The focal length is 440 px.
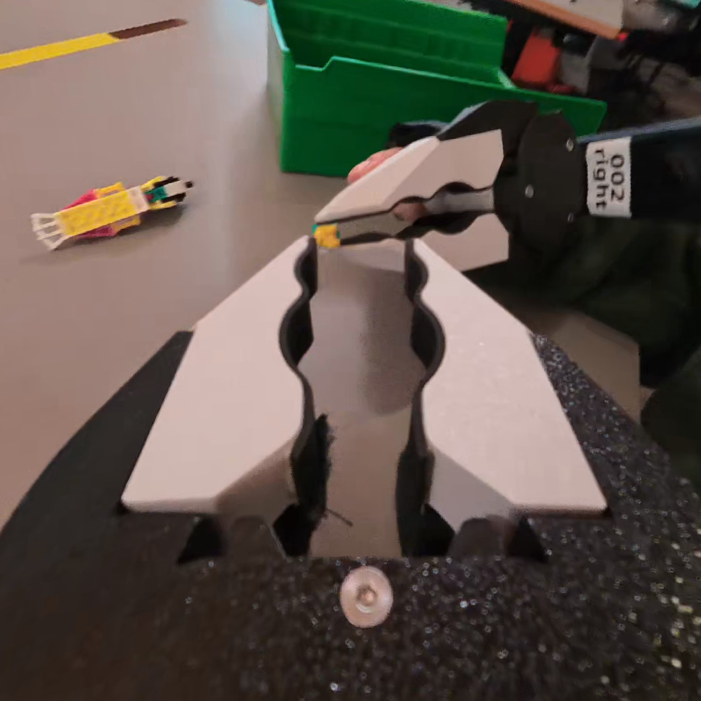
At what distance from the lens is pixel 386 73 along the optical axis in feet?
0.97

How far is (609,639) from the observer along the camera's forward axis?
51mm

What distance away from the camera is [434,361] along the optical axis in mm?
100

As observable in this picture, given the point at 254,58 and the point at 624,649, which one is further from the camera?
the point at 254,58

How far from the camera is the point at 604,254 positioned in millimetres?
294

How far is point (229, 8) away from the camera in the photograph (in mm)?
571

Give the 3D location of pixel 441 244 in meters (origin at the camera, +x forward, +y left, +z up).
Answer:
(0.196, -0.042, 0.050)

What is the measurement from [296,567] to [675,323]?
34.1cm

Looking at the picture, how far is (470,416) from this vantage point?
3.06 inches

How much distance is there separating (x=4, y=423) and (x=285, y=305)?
18.2 cm

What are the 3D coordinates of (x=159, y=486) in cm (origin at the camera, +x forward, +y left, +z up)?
(6.9, 2.8, -1.9)

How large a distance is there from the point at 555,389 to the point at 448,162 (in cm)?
14.0

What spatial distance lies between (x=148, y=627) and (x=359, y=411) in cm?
20.1

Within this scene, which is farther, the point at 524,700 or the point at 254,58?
the point at 254,58

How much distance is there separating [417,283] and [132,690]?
0.10 m

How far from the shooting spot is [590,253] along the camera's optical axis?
0.30 m

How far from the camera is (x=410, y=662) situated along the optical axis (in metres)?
0.05

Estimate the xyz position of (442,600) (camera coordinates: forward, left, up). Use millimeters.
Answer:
(54, -10, -27)

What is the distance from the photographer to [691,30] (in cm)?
223.6

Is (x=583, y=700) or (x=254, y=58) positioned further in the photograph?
(x=254, y=58)

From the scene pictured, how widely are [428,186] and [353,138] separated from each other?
0.20 meters
